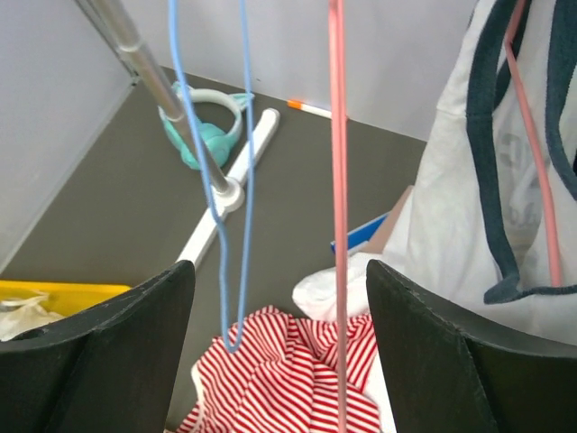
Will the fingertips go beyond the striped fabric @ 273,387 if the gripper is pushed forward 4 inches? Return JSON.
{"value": true}
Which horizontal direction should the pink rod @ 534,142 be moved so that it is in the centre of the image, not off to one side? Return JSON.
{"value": "left"}
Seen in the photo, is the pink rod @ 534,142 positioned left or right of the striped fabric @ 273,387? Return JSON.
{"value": "right"}
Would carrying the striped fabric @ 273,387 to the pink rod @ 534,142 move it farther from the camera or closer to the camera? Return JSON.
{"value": "closer"}
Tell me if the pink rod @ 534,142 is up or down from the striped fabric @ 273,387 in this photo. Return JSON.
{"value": "up"}
